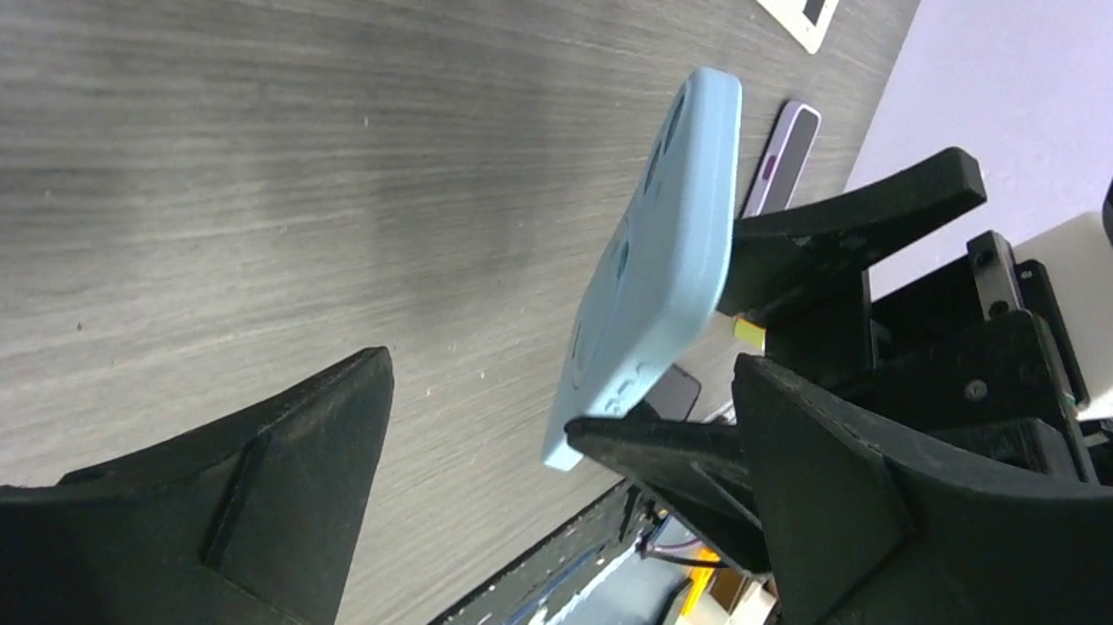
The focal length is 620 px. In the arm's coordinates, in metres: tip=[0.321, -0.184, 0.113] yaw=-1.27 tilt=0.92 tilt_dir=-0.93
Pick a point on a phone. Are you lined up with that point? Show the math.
Phone: pixel (795, 129)
Going straight down, the gripper lands at: (323, 232)
Offset right in the image ≈ 0.385 m
Offset up in the image ≈ -0.071 m (as if seen from straight overhead; perspective puts the point's pixel above the landing spot)
Image right, in the arm's axes = (cos(yaw), sin(yaw)) = (cos(-1.27), sin(-1.27)) = (0.296, -0.955)
Image up, in the arm's axes = (-sin(yaw), cos(yaw)) = (0.955, 0.296)
Move = offset right * image right + offset up * image up = 0.385 * (0.296, -0.955) + (-0.071) * (0.955, 0.296) = (0.046, -0.389) m
New position = tip + move = (0.321, -0.184) + (0.046, -0.389) = (0.367, -0.573) m
Length of the move = sqrt(0.046^2 + (-0.389)^2) = 0.392 m
Lined up (within 0.02 m)? 0.392 >= 0.02, so no
